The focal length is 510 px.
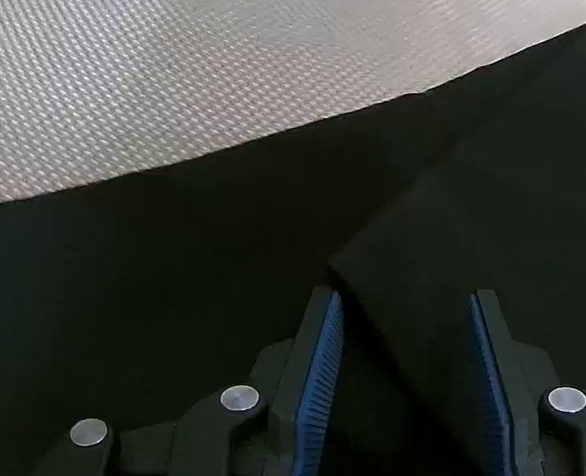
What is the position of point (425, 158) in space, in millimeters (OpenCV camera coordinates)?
(43, -26, 161)

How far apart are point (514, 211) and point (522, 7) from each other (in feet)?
0.462

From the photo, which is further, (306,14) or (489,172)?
(306,14)

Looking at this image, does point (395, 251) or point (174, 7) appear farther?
point (174, 7)

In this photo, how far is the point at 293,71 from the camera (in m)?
0.174

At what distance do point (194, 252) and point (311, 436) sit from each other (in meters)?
0.067

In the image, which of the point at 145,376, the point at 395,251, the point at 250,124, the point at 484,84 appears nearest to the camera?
the point at 145,376

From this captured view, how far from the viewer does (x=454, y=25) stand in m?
0.205

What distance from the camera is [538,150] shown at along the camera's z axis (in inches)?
6.56

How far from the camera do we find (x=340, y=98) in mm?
174

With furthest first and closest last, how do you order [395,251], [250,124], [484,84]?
1. [484,84]
2. [250,124]
3. [395,251]

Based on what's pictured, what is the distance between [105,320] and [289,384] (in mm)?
59

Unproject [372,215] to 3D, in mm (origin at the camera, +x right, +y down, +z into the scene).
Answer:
(23, -7, 148)

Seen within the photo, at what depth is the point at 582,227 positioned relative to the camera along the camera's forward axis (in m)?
0.160

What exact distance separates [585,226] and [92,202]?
0.162m

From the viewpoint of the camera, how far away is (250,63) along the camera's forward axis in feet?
0.559

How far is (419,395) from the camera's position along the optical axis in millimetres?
127

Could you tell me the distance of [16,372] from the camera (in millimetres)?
111

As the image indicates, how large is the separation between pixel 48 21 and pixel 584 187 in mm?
208

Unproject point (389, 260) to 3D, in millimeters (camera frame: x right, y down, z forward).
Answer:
(26, 6, 138)

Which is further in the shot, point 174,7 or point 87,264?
point 174,7

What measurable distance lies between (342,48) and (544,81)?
8.4cm

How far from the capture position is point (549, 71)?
18.6cm
